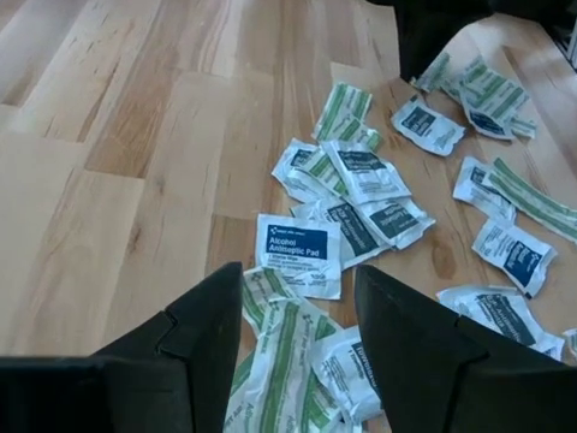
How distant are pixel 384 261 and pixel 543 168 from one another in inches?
8.07

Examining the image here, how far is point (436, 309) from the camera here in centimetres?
7.9

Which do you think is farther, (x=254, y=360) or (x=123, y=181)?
(x=123, y=181)

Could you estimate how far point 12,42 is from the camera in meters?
0.281

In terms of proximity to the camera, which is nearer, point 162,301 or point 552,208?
point 162,301

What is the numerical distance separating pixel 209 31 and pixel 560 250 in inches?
13.32

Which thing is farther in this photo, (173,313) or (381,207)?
(381,207)

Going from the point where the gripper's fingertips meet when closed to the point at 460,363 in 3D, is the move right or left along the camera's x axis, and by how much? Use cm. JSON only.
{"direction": "right", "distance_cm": 2.2}

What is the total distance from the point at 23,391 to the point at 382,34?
463 mm

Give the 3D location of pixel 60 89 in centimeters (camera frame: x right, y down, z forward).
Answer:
(-16.1, -9.0, 26.6)

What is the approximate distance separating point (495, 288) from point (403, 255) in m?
0.063

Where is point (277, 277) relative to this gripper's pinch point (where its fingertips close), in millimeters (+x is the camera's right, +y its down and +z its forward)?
(-11, 13, 104)

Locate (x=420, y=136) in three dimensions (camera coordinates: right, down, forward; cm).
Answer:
(10.9, -6.7, 33.1)

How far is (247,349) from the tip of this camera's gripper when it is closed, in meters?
0.100

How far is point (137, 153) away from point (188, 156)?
0.107 ft

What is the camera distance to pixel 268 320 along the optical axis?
195mm

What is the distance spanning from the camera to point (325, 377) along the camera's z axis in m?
0.191

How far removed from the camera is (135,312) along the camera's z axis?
192 millimetres

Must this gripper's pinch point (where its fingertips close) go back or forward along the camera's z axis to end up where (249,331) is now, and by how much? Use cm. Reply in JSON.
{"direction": "forward", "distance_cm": 8.9}

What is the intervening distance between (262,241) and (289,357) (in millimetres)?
71

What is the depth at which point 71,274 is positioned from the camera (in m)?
0.194

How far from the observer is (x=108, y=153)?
0.245 m

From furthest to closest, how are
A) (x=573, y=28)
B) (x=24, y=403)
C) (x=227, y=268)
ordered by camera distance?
(x=573, y=28)
(x=227, y=268)
(x=24, y=403)

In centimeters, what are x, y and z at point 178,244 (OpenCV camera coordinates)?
(-6.3, 1.6, 22.0)

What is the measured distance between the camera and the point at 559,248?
29.6 cm

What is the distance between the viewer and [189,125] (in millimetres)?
276

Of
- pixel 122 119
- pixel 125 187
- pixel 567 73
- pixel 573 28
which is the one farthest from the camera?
pixel 573 28
